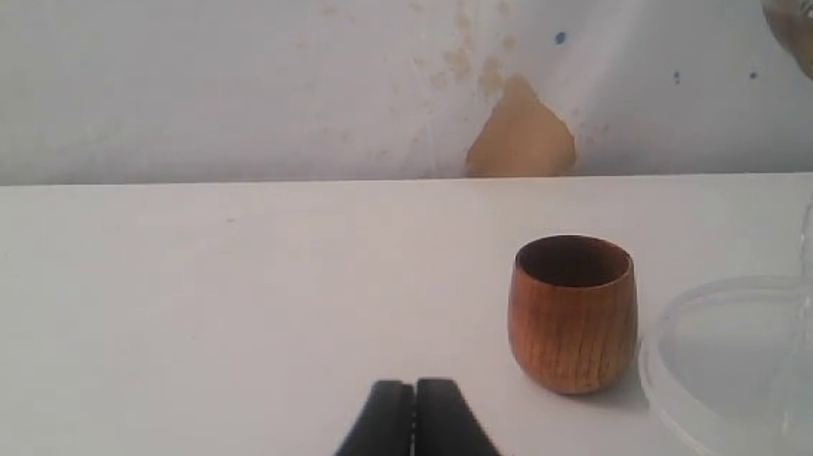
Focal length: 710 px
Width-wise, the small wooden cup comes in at seven centimetres.
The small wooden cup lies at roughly thirty-eight centimetres from the camera.
